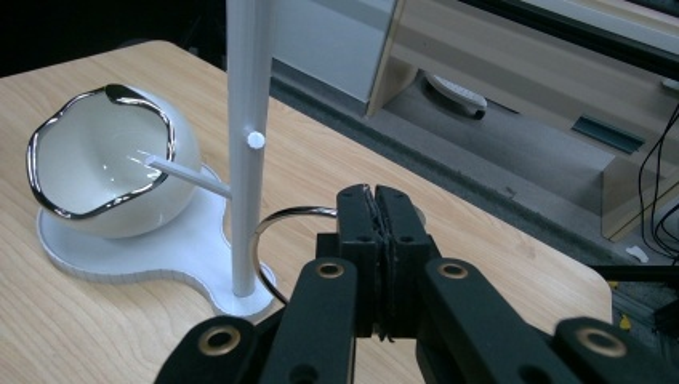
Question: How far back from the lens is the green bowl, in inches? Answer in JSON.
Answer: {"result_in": null}

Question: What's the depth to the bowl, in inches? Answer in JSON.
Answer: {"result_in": 13.3}

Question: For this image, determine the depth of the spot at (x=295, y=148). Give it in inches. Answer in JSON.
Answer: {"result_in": 19.0}

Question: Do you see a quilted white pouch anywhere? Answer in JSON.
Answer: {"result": false}

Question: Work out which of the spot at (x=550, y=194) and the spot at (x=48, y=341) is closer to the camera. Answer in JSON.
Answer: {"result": "spot at (x=48, y=341)"}

